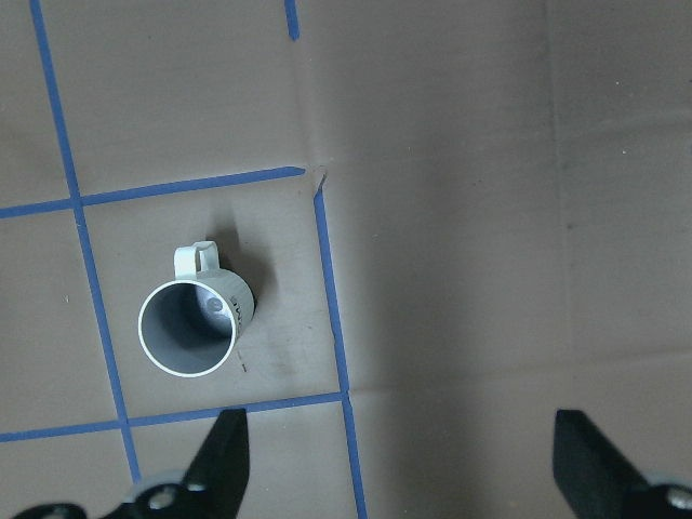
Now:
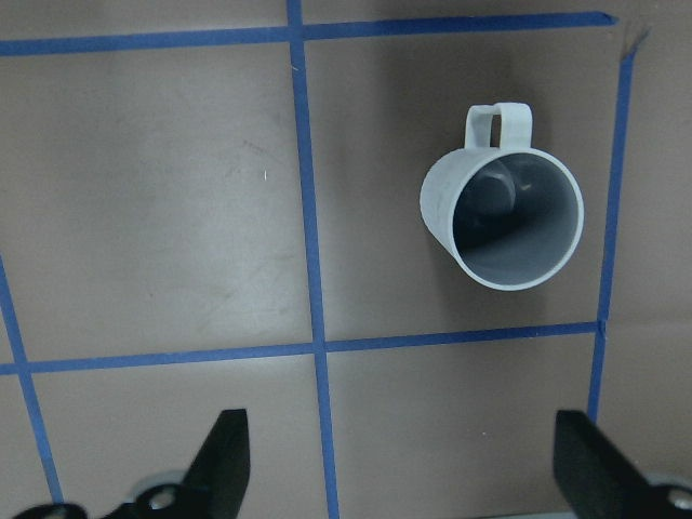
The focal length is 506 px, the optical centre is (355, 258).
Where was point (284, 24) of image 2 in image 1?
[68, 197]
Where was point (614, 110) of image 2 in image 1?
[316, 233]
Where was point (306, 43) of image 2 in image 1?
[84, 208]
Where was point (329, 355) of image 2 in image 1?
[132, 429]
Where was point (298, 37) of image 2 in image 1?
[79, 204]
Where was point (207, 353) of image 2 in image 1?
[39, 433]
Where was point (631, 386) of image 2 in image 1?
[383, 444]
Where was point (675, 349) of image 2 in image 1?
[412, 411]
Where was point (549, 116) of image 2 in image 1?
[268, 241]
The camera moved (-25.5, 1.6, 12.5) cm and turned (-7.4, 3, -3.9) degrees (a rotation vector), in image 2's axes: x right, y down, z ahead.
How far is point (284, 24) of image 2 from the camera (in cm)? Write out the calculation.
Match in image 1: (68, 197)
Lens distortion: small
Without the rotation = (68, 197) rotated by (7.4, -3, 3.9) degrees = (31, 104)
Parallax in x = 31 - 284 = -253 px
Pixels from centre = 31 - 355 = -324 px
Depth = (focal length * move right - pixels from centre * move ahead) / parallax = (506 * (-25.5) - (-324) * 12.5) / (-253) = (-12903 - (-4050)) / (-253) = -8853 / (-253) = 35.0 cm
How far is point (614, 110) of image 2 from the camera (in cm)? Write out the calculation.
Match in image 1: (316, 233)
Lens distortion: small
Without the rotation = (316, 233) rotated by (7.4, -3, 3.9) degrees = (292, 163)
Parallax in x = 292 - 614 = -322 px
Pixels from centre = 292 - 355 = -63 px
Depth = (focal length * move right - pixels from centre * move ahead) / parallax = (506 * (-25.5) - (-63) * 12.5) / (-322) = (-12903 - (-787.5)) / (-322) = -12115.5 / (-322) = 37.6 cm
